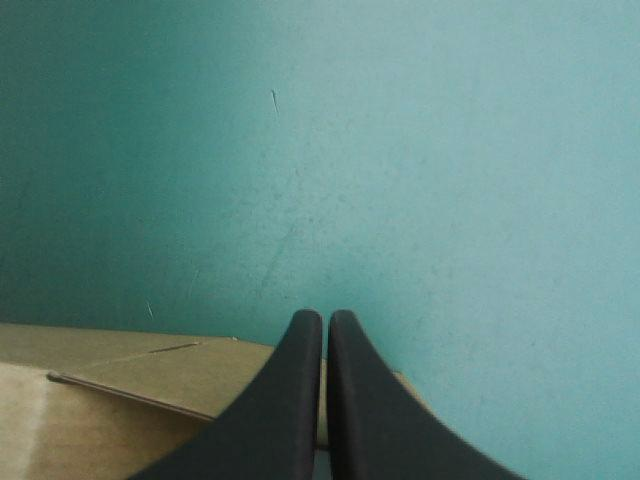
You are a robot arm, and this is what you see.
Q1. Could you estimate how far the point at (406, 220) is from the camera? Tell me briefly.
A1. Somewhere near 30.1 centimeters.

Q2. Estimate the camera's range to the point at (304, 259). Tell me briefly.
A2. Estimated at 30.2 centimeters.

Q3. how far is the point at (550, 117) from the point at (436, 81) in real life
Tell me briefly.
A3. roughly 7.2 centimeters

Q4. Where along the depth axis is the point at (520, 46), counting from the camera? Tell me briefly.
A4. Estimated at 31.3 centimeters.

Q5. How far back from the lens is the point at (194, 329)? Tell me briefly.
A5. Somewhere near 30.0 centimeters.

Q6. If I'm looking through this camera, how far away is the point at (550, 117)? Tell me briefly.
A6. It's about 30.5 centimeters away.

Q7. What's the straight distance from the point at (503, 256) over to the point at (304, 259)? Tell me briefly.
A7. Straight line: 11.9 centimeters.

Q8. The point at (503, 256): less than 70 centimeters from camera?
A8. yes

